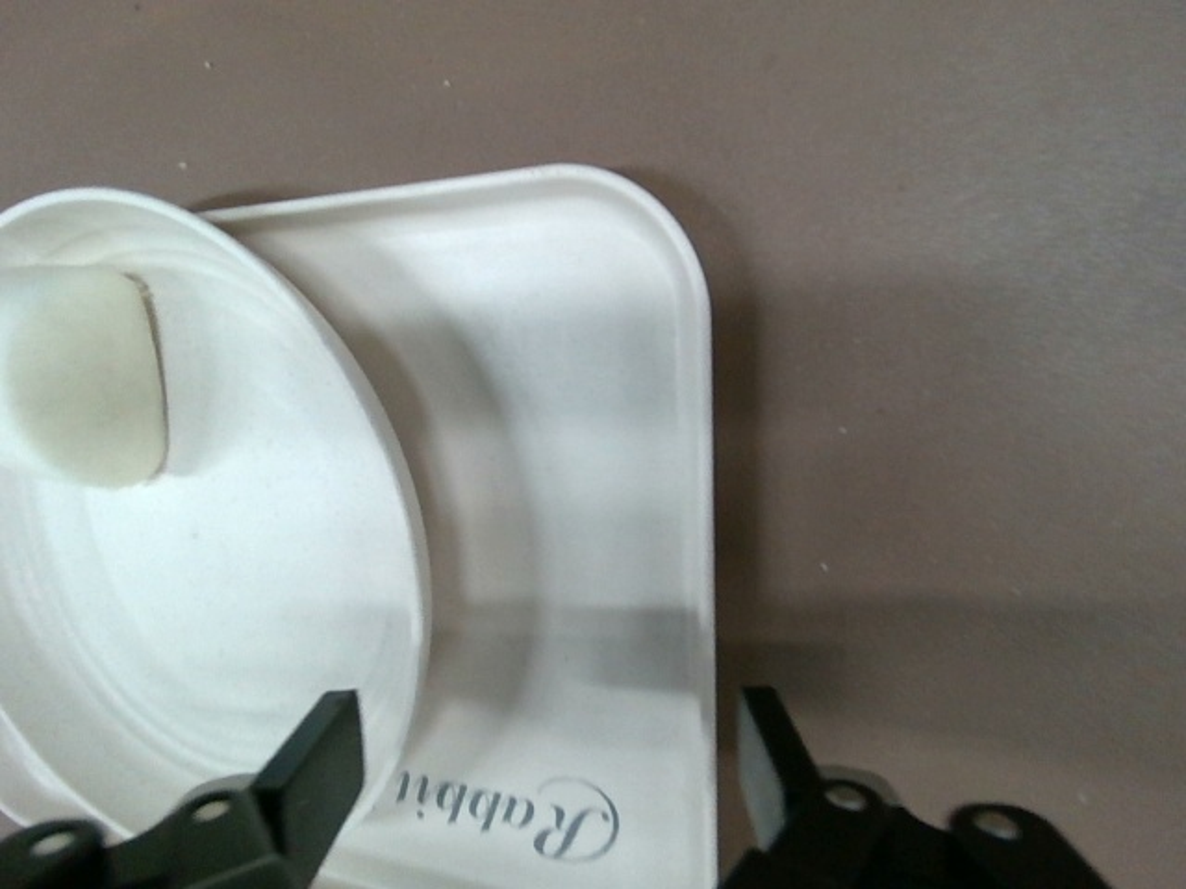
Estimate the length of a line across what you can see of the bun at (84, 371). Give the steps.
True size ≈ 6.2 cm
Opposite edges: (77, 267), (92, 485)
Size in the image = sqrt((92 - 77)^2 + (485 - 267)^2) = 219 px
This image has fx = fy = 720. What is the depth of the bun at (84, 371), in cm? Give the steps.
Depth = focal length * true size / size in the image = 720 * 6.2 / 219 = 20.4 cm
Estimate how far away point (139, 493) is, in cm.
23.5
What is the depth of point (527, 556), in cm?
18.7
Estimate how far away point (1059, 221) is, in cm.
13.6
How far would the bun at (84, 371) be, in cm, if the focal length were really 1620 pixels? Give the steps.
Depth = focal length * true size / size in the image = 1620 * 6.2 / 219 = 45.9 cm
